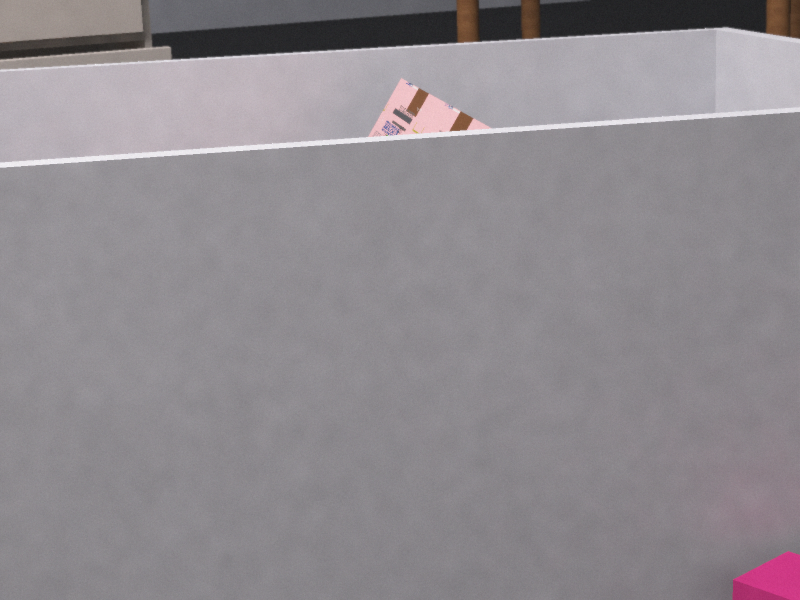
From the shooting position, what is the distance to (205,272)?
1.860ft

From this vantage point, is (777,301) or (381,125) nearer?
(777,301)

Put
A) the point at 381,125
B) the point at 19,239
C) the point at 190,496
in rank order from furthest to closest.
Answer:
the point at 381,125
the point at 190,496
the point at 19,239

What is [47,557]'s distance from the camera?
0.580 meters

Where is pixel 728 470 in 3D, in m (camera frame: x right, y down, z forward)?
(0.136, 0.070, 0.631)

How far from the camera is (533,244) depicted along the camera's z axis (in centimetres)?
59.0

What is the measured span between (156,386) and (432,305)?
0.358 feet

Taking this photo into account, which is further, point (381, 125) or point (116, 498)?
point (381, 125)

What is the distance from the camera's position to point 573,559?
62.6 cm

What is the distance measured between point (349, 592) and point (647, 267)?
0.575 ft

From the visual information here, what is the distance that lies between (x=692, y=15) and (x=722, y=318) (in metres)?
3.661

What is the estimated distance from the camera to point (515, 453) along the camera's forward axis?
60.9 cm

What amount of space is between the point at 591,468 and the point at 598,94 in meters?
0.423

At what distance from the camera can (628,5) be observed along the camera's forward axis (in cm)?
463.8

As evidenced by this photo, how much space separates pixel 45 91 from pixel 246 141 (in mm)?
124

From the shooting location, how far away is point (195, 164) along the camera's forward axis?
0.557 meters

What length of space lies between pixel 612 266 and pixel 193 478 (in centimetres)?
18.2

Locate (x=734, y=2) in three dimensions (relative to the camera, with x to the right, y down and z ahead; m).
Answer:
(1.002, -0.891, 4.576)

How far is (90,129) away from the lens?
927 millimetres

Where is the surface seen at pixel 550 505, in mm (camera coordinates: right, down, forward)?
(61, 83, 618)

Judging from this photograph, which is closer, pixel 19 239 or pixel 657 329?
pixel 19 239

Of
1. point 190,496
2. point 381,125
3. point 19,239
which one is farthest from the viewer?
point 381,125

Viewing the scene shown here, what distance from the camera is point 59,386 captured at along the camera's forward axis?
22.27 inches
